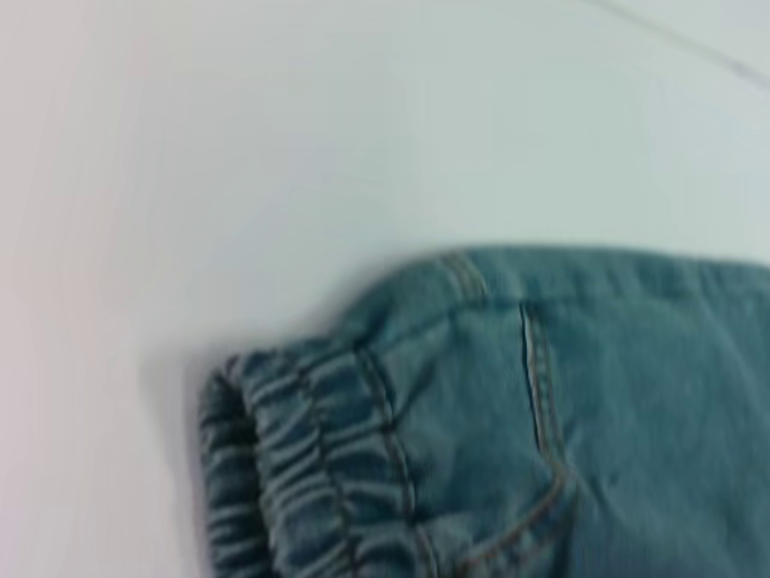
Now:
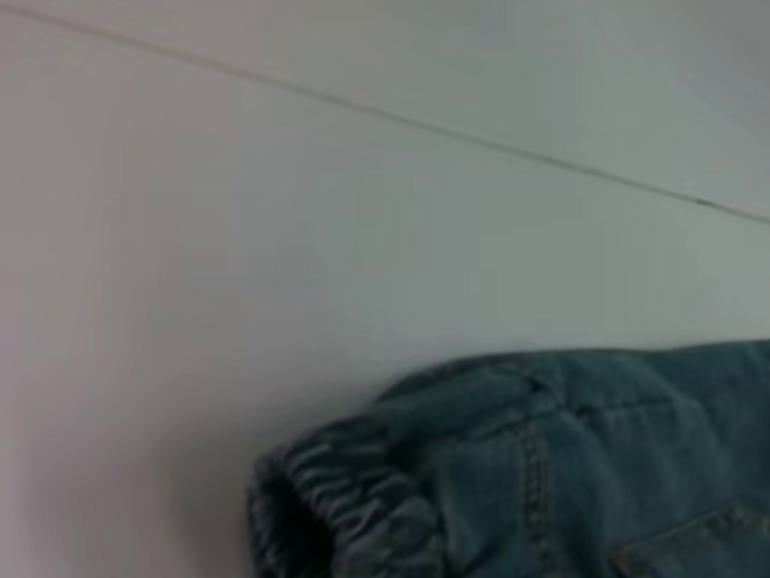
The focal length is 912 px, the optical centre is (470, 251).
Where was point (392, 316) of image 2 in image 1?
[365, 156]
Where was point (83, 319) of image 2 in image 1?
out of view
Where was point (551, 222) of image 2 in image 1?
[568, 80]
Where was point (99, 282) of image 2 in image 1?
out of view
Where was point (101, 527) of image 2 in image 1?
out of view
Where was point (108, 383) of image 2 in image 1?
out of view
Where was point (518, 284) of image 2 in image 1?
[520, 143]
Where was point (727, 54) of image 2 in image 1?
out of view
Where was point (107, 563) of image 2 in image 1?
out of view
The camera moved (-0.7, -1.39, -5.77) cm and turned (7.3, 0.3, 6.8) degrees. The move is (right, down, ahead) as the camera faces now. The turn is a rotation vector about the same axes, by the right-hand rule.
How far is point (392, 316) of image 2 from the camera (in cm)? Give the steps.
In image 1: (365, 156)
Lens distortion: small
Without the rotation = (365, 156) rotated by (-7.3, -0.3, -6.8) degrees = (357, 286)
Shift in x = 357 - 392 = -35 px
Pixels from centre = 357 - 470 = -113 px
Depth = (focal length * move right - pixels from centre * move ahead) / shift = (912 * (-0.7) - (-113) * (-5.77)) / (-35) = (-638.4 - 652.01) / (-35) = -1290.41 / (-35) = 36.9 cm
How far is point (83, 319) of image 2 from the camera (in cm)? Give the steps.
In image 1: out of view, so can't triangulate
Estimated depth ~ 28.1 cm
